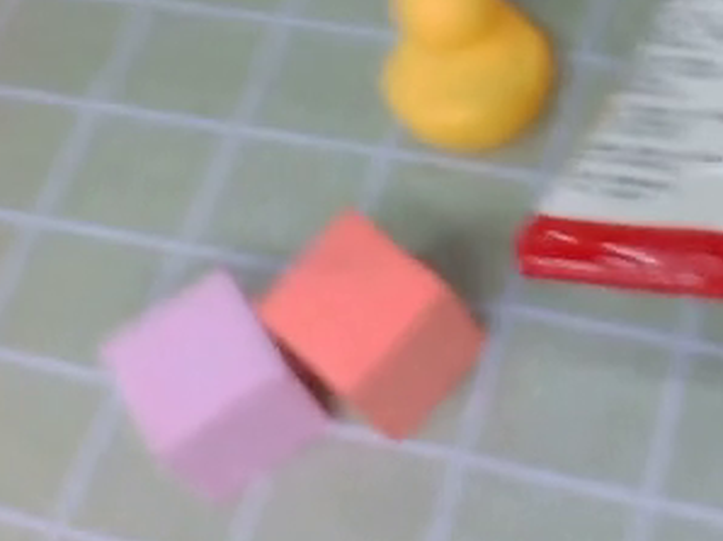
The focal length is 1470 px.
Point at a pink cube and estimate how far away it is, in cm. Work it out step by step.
Position in the image: (219, 406)
Endpoints: (155, 309), (265, 472)
Size in pixels = √((265 - 155)² + (472 - 309)²) = 197 px
True size ≈ 4.9 cm
Depth = focal length · true size / size in pixels = 1470 · 4.9 / 197 = 36.6 cm
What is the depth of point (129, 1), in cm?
46.2
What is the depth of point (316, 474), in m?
0.364
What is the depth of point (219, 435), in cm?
34.3
